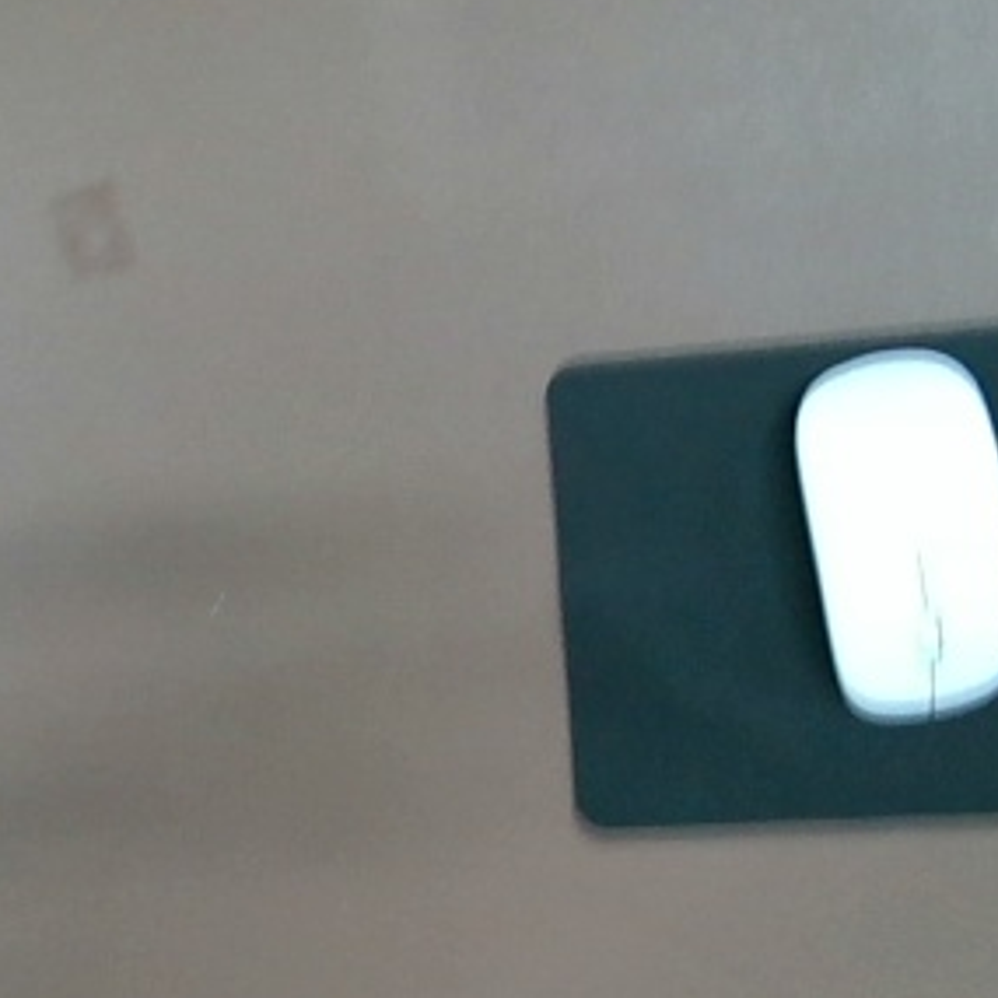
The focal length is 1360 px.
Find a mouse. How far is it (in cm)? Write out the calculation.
Position in the image: (912, 586)
Opposite edges: (878, 351), (944, 716)
Apparent size = sqrt((944 - 878)**2 + (716 - 351)**2) = 371 px
Real size ~ 11.8 cm
Depth = focal length * real size / apparent size = 1360 * 11.8 / 371 = 43.3 cm
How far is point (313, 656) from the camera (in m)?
0.475
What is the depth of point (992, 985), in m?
0.460
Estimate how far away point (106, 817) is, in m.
0.499
